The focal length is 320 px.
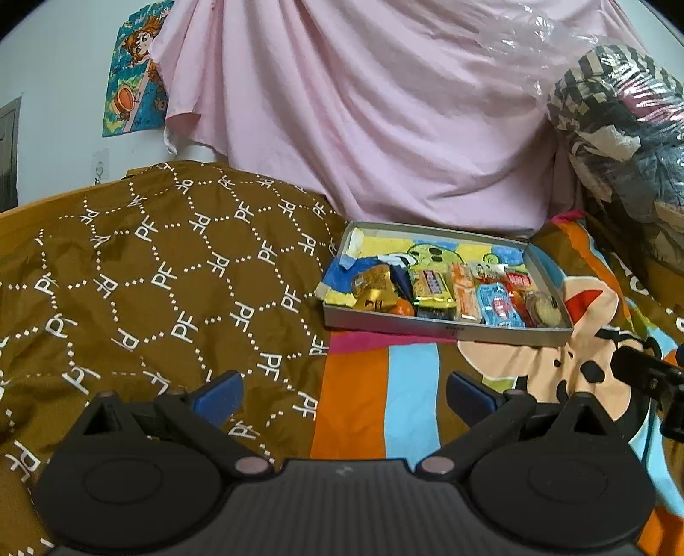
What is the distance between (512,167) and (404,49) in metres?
0.345

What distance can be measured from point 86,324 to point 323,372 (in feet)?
0.863

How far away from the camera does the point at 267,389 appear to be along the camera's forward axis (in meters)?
0.323

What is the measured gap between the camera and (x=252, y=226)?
17.10 inches

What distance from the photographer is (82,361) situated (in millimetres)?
181

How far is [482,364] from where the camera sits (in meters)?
0.373

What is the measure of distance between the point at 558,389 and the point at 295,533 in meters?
0.402

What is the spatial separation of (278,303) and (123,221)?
234 millimetres

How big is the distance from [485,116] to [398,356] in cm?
57.1

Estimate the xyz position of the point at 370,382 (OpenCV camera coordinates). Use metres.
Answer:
(0.028, 0.096, 0.343)

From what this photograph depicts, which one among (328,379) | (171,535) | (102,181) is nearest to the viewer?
(171,535)

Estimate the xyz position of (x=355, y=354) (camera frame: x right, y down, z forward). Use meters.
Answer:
(0.013, 0.070, 0.381)

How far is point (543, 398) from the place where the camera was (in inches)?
12.80

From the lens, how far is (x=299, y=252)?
457 millimetres

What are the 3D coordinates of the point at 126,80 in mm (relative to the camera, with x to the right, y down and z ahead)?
(-548, -542, 507)

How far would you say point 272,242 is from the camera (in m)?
0.441

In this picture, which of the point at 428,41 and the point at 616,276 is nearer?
the point at 616,276

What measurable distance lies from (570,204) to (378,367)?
62.3 centimetres

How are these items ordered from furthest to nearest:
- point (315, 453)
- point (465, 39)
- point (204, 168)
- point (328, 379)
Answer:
point (465, 39) → point (204, 168) → point (328, 379) → point (315, 453)

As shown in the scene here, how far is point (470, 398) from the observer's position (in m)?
0.111

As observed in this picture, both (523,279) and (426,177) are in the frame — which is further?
(426,177)

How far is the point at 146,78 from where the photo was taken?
0.516m

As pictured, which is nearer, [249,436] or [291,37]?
[249,436]
